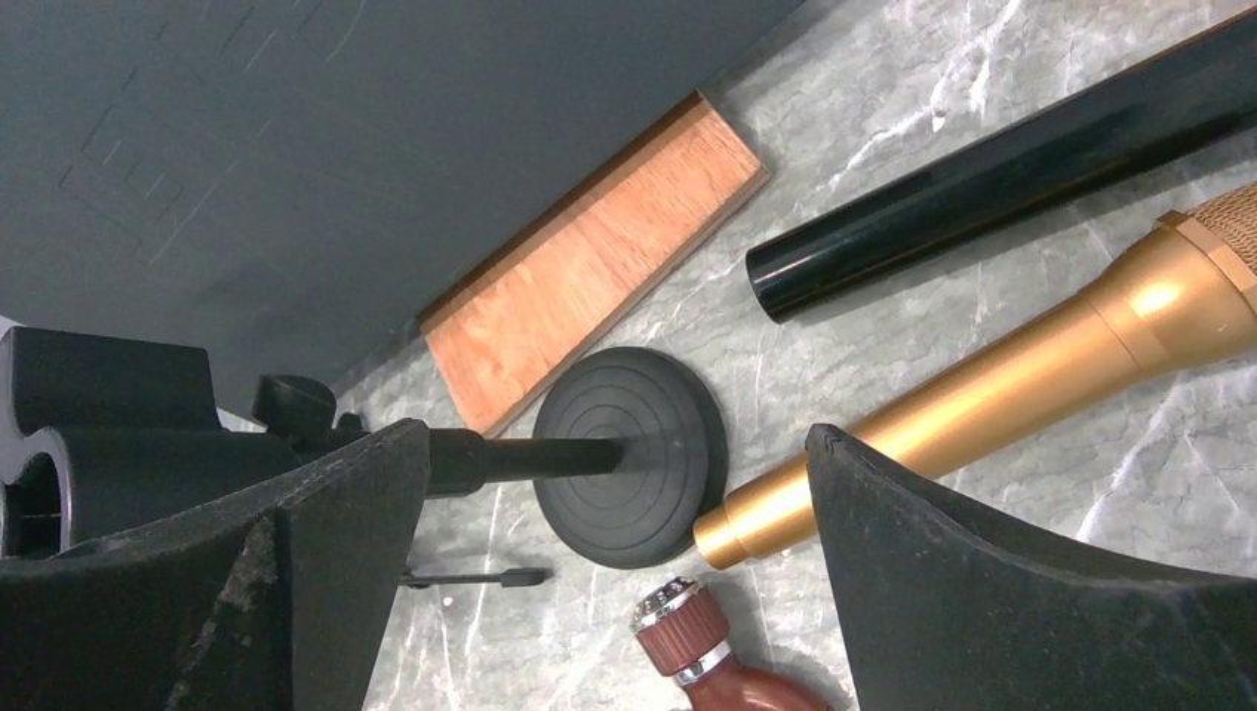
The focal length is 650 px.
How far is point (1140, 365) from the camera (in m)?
0.197
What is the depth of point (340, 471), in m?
0.108
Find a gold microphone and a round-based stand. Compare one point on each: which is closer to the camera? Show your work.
Gold microphone: at (1158, 319), depth ≈ 19.0 cm
Round-based stand: at (630, 399), depth ≈ 31.3 cm
Compare the depths: 19.0 < 31.3
Closer: gold microphone
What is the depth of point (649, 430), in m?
0.304
